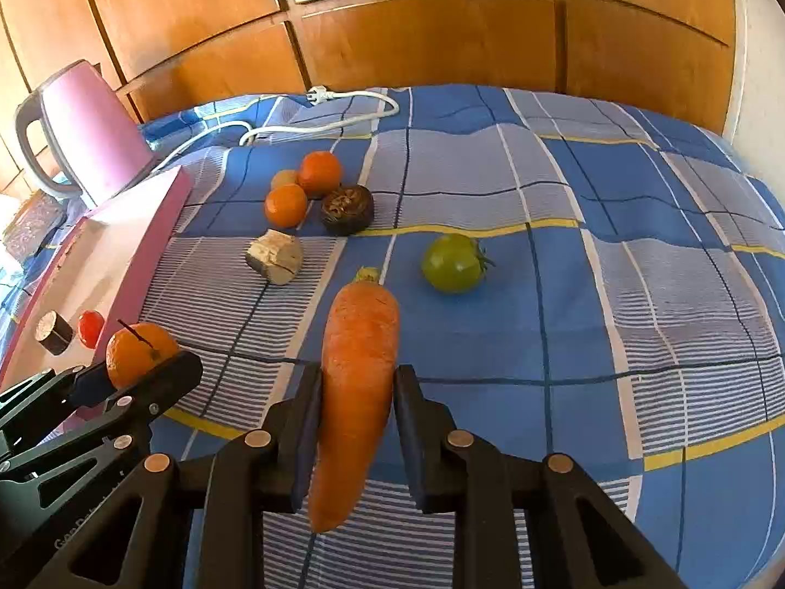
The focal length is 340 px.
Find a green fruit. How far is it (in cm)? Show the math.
Position in the image: (454, 264)
Opposite edges: (432, 285), (476, 241)
Apparent span = sqrt((476 - 432)^2 + (285 - 241)^2) = 62 px
Real span ≈ 3.3 cm
Distance from the camera = focal length * real span / apparent span = 340 * 3.3 / 62 = 18.1 cm
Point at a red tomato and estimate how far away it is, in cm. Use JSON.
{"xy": [89, 325], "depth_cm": 19.2}
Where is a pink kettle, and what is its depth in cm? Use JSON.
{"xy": [102, 152], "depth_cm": 35.4}
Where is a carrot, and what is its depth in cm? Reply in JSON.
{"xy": [360, 340], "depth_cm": 11.5}
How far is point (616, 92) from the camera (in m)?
0.33
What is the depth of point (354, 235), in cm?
23.5
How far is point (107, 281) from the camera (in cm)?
26.0
